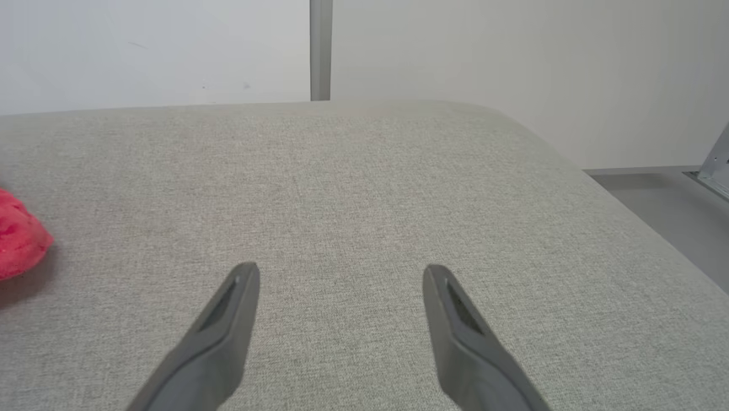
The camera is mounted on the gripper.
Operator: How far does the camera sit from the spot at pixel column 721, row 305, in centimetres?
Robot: 26.6
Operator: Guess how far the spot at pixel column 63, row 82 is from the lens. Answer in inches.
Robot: 22.0
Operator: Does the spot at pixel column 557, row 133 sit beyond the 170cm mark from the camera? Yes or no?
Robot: no
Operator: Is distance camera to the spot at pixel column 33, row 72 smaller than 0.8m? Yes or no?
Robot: yes
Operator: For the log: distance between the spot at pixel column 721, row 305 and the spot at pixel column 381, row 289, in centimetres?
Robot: 21.7
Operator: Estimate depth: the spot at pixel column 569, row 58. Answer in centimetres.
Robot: 73.8
